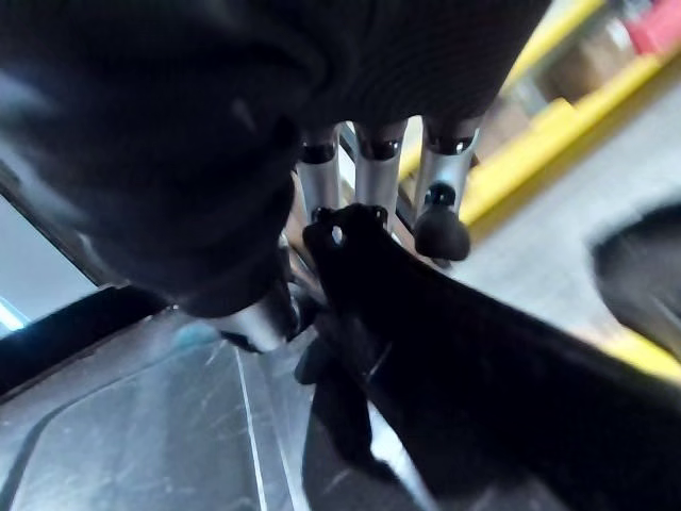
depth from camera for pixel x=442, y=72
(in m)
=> 0.074
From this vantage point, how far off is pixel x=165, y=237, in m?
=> 0.072
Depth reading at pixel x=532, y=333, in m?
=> 0.065
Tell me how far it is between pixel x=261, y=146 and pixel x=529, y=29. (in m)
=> 0.070
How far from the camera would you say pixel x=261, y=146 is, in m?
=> 0.066
